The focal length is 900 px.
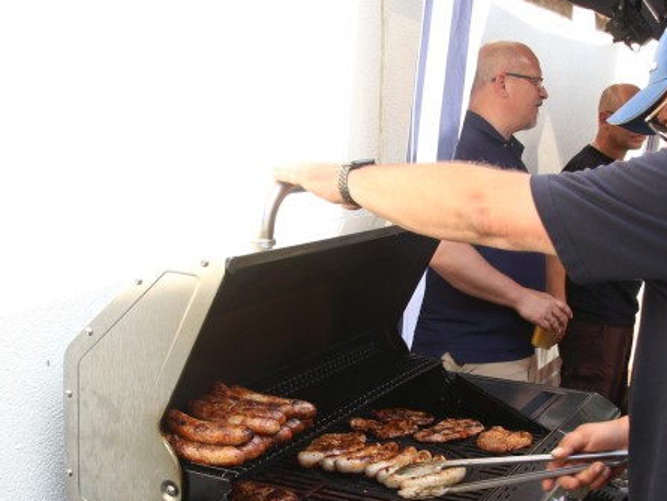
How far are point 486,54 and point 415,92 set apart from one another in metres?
0.74

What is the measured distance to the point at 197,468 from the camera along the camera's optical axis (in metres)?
1.95

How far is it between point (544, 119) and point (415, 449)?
3920 mm

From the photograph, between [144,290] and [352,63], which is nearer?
[144,290]

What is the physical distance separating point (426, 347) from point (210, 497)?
1753 mm

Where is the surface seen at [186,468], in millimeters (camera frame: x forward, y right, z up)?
(1955, -311, -467)

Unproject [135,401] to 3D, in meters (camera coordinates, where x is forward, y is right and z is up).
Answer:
(2.00, -0.42, -0.33)

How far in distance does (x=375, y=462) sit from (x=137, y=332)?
753 millimetres

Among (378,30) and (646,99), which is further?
(378,30)

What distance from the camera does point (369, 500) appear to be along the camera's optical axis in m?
2.25

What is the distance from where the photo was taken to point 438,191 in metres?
1.65

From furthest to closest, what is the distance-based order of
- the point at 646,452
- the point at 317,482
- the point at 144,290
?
1. the point at 317,482
2. the point at 144,290
3. the point at 646,452

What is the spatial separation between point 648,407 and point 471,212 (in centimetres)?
49

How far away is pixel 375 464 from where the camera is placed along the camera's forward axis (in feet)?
7.68

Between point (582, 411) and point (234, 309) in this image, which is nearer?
point (234, 309)

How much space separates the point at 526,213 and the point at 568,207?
8cm

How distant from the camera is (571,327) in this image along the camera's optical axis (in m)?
4.41

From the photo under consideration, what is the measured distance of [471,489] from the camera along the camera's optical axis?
223 centimetres

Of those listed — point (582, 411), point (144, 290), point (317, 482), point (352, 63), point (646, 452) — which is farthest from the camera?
point (352, 63)

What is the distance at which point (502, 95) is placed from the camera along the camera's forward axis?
3687mm

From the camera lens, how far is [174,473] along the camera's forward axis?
193 cm

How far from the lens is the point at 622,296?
437cm

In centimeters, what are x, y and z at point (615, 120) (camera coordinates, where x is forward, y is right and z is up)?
(159, 51, 24)
